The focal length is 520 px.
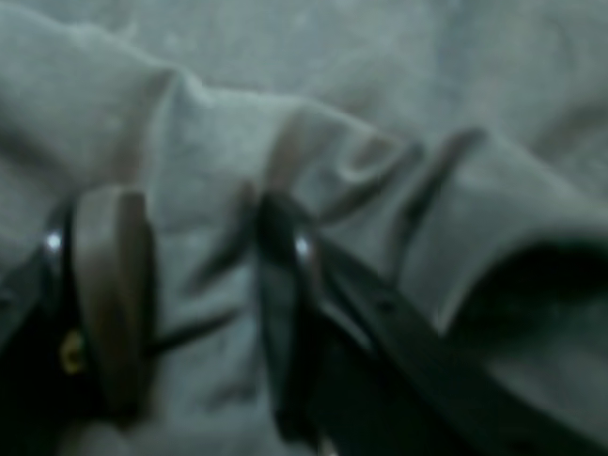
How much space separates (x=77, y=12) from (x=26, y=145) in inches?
1.40

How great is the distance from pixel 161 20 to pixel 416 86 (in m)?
0.063

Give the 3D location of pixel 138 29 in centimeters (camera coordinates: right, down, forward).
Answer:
(-4.0, -4.8, 12.2)

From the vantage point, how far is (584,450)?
60 mm

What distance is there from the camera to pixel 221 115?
0.385ft

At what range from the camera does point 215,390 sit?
10.0 centimetres

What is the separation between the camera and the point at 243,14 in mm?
128

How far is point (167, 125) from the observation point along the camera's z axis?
0.379 ft

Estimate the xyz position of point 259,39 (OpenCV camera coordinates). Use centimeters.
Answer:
(-1.1, -4.5, 12.8)

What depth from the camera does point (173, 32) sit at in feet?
0.406

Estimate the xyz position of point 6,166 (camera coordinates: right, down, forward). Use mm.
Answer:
(-67, -14, 108)

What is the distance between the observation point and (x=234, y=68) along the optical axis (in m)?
0.125

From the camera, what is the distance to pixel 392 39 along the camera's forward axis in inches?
5.26

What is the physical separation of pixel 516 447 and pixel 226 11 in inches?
4.33

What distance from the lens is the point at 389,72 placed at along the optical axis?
0.430 ft
